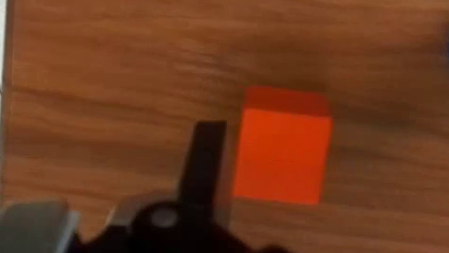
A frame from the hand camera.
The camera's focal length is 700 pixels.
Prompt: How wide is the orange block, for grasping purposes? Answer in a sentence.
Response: The physical width of the orange block comes out to 2.8 cm.

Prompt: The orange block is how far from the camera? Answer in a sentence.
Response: The camera is separated from the orange block by 22.0 cm.

